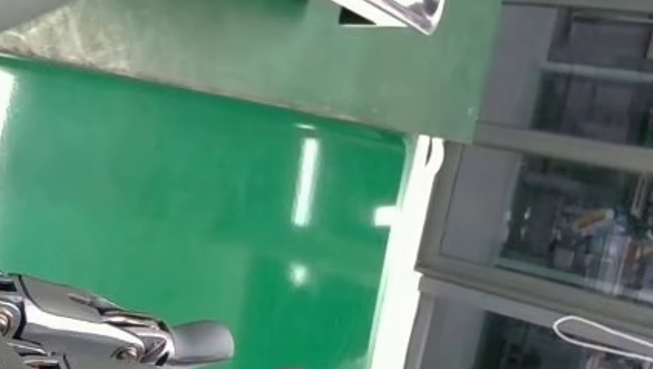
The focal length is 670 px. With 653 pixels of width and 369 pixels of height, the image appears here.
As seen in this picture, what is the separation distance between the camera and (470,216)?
2.810 meters

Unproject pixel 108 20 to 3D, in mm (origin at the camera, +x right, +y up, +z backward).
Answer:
(-98, 73, -303)

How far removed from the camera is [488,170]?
2.831m

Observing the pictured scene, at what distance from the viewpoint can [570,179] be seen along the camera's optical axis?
9.087 feet

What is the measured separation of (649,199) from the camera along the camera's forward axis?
2640 mm

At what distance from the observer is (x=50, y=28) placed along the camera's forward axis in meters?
0.276

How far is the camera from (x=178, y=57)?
1.138 ft

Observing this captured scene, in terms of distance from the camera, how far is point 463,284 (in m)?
2.679

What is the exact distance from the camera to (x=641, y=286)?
8.607ft

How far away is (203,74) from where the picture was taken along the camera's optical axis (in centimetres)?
36.7
